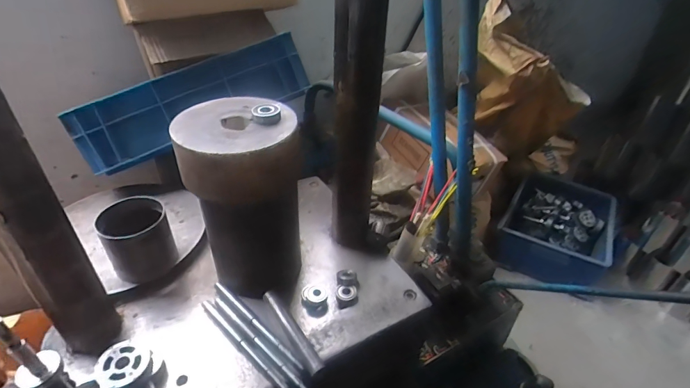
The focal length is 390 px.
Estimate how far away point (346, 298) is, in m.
0.57
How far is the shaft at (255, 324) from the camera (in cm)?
52.8
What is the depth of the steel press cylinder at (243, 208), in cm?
54.2
